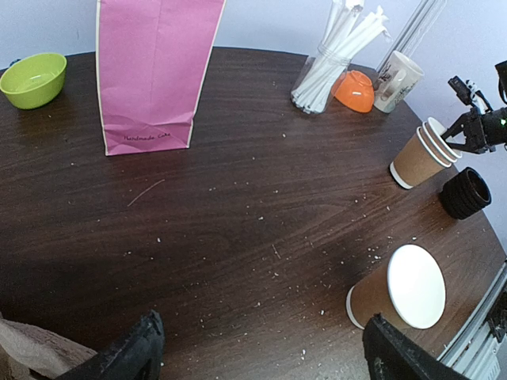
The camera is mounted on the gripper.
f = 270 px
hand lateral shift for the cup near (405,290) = 5.2 inches to the right
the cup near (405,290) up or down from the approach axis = down
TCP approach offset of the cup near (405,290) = 3.8 inches
